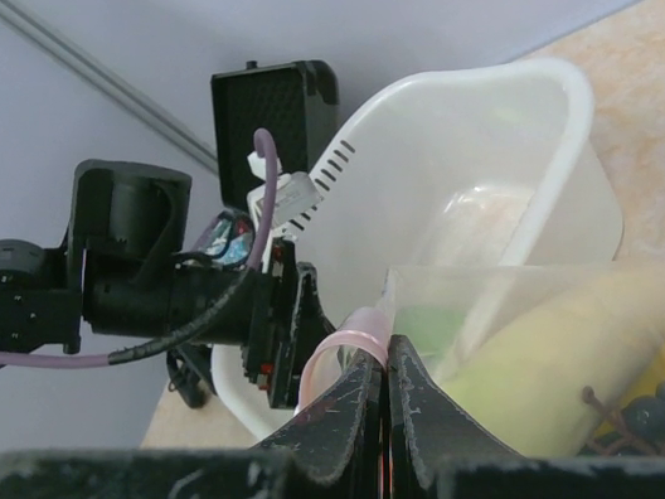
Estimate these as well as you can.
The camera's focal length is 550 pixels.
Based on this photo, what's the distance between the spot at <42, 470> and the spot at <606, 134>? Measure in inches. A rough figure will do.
22 inches

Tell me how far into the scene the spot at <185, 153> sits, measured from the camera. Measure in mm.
1058 millimeters

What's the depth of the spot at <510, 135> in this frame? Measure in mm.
486 millimeters

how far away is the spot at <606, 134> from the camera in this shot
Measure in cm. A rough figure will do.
50 centimeters

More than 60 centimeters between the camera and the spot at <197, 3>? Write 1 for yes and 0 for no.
1

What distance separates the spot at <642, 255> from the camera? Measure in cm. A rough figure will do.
41 centimeters

